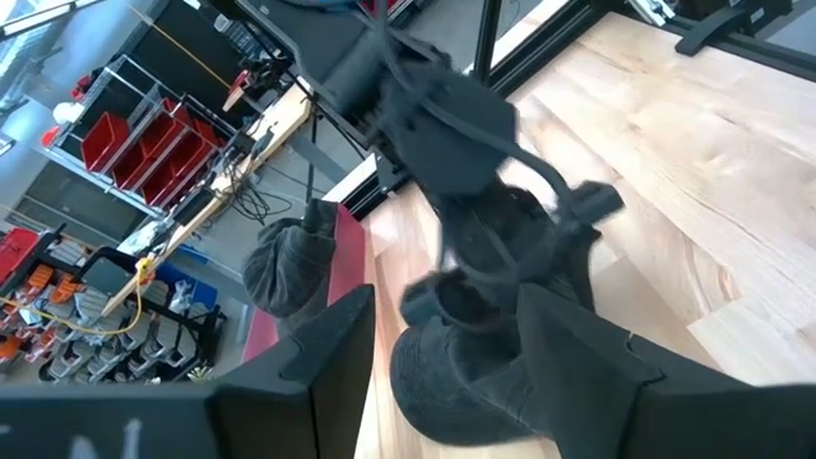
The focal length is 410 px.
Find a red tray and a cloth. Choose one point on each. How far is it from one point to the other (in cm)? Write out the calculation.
Red tray: at (106, 138), depth: about 429.9 cm
Cloth: at (287, 267), depth: about 53.3 cm
Gap in the image plane: about 322.3 cm
Depth gap = 429.9 - 53.3 = 376.6 cm
Total distance = sqrt(gap in the image plane^2 + depth gap^2) = sqrt(322.3^2 + 376.6^2) = 495.7 cm
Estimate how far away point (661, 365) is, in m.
0.063
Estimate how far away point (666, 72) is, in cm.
44.6
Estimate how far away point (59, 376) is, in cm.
279.3
